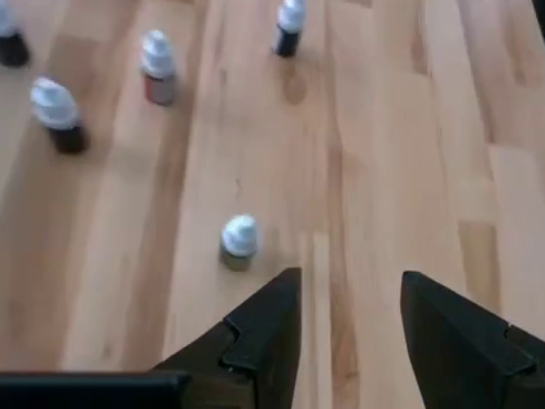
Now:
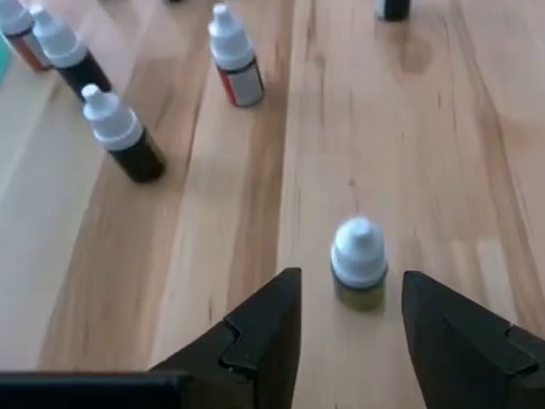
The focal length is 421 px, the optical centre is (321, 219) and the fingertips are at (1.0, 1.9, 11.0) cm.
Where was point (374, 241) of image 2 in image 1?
[255, 233]
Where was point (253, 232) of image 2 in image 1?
[161, 209]
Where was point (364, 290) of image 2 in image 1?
[242, 259]
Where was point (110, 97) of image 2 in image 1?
[59, 89]
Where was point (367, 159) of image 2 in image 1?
[250, 165]
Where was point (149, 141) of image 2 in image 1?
[80, 124]
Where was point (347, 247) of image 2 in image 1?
[237, 232]
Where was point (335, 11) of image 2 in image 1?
[240, 34]
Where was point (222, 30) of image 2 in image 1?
[155, 50]
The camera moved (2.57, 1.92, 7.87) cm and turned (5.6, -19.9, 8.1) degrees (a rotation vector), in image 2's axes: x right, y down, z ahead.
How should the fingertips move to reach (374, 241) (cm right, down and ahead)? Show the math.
Same point in image 1: (255, 233)
Lens distortion: small
Corrected for the turn = (255, 233) rotated by (-5.6, 19.9, -8.1) degrees = (408, 274)
Shift in x = 408 - 374 = 34 px
Pixels from centre = 408 - 321 = 87 px
Depth = (focal length × move right - pixels from centre × move ahead) / shift = (421 × 2.57 - 87 × 7.87) / 34 = (1081.97 - 684.69) / 34 = 397.28 / 34 = 11.7 cm
Right of the camera = (x - centre x) × depth / focal length = (374 - 321) × 11.7 / 421 = 1.5 cm
Down from the camera = (y - centre y) × depth / focal length = (241 - 219) × 11.7 / 421 = 0.6 cm
Offset = (right, down, depth) - fingertips = (1.5, 0.6, 11.7) - (1.0, 1.9, 11.0) = (0.5, -1.3, 0.7) cm
Is that point where the fingertips would close? maybe
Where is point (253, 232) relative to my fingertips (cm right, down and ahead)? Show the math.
Same point in image 1: (161, 209)
Lens distortion: small
Corrected for the turn = (161, 209) rotated by (-5.6, 19.9, -8.1) degrees = (317, 261)
Shift in x = 317 - 253 = 64 px
Pixels from centre = 317 - 321 = -4 px
Depth = (focal length × move right - pixels from centre × move ahead) / shift = (421 × 2.57 - (-4) × 7.87) / 64 = (1081.97 - (-31.48)) / 64 = 1113.45 / 64 = 17.4 cm
Right of the camera = (x - centre x) × depth / focal length = (253 - 321) × 17.4 / 421 = -2.8 cm
Down from the camera = (y - centre y) × depth / focal length = (232 - 219) × 17.4 / 421 = 0.5 cm
Offset = (right, down, depth) - fingertips = (-2.8, 0.5, 17.4) - (1.0, 1.9, 11.0) = (-3.8, -1.4, 6.4) cm
Is that point where the fingertips would close? no
